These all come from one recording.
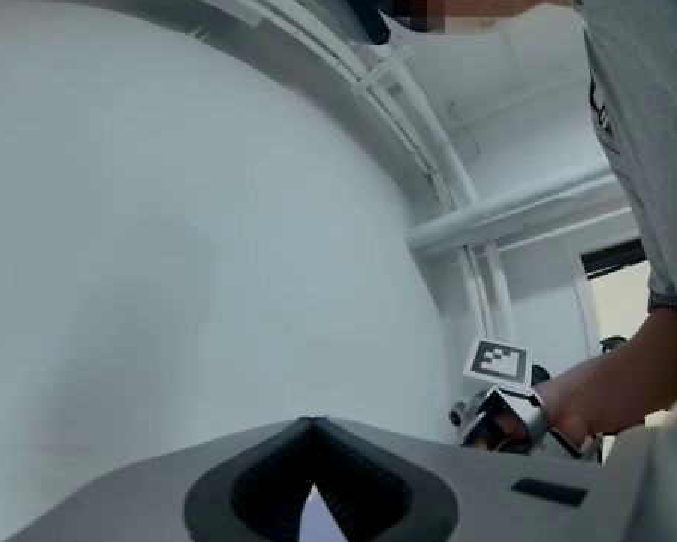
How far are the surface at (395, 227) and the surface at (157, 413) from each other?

1.49m

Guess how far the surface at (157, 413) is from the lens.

0.29m

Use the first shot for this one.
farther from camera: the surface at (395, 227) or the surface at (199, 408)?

The surface at (395, 227)

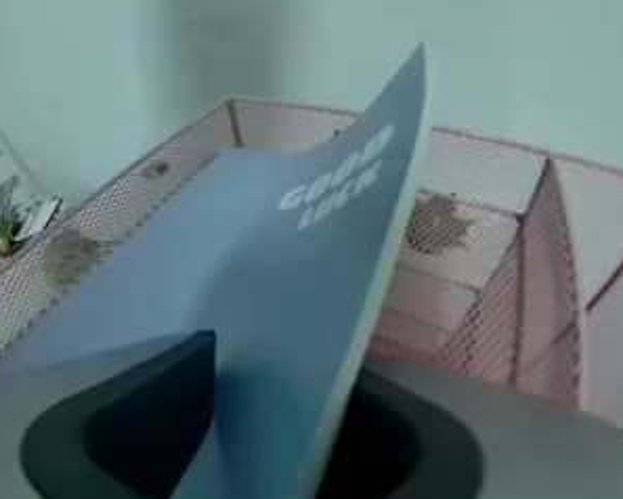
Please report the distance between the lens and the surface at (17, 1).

0.41m

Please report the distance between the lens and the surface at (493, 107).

0.37m

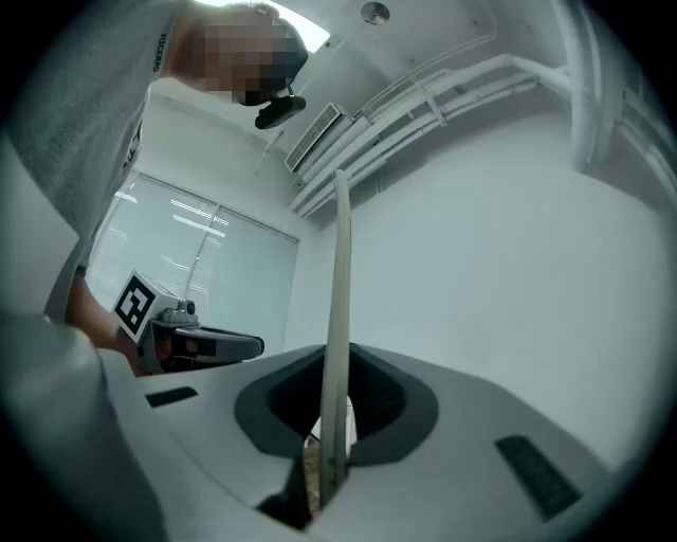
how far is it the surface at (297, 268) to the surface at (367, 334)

1.11m

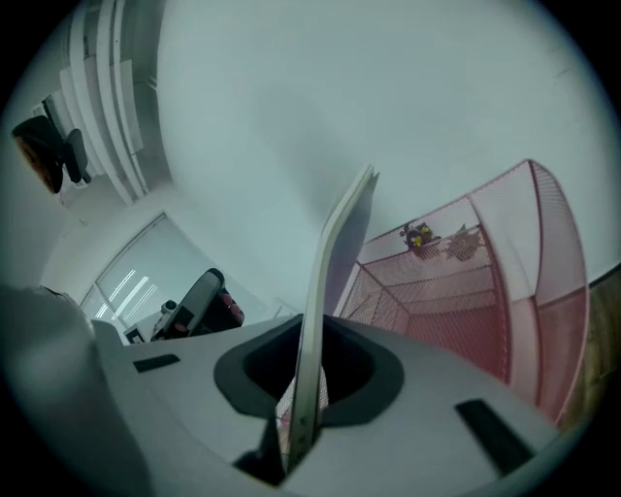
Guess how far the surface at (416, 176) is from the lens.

0.32m

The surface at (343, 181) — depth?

0.43m

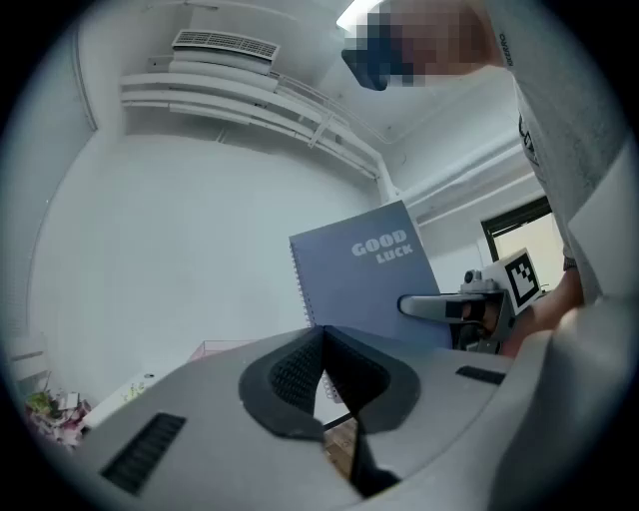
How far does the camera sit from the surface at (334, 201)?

1.55m

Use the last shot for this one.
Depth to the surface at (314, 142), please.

1.23m

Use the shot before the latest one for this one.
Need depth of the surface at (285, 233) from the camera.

0.72m

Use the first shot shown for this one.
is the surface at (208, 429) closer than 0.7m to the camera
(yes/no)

Yes

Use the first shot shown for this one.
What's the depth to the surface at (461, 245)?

1.49m

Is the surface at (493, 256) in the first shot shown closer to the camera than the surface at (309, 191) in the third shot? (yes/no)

Yes

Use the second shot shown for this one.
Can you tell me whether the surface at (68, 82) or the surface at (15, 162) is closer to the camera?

The surface at (68, 82)

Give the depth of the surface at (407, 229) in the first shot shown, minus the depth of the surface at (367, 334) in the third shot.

0.54m

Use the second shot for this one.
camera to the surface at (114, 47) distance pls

0.45m

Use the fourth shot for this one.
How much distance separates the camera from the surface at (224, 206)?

0.84m

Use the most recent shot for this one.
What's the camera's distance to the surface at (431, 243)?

1.28m

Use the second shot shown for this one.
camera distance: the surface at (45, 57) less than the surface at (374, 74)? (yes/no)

No

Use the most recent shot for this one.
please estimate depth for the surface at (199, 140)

0.91m

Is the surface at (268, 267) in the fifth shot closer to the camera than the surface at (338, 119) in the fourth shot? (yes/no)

No

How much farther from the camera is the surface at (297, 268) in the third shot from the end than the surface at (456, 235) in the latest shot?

0.76m

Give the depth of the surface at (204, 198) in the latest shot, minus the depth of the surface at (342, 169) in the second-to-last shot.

0.46m

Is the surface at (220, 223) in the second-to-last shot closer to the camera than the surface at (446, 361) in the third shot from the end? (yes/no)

No

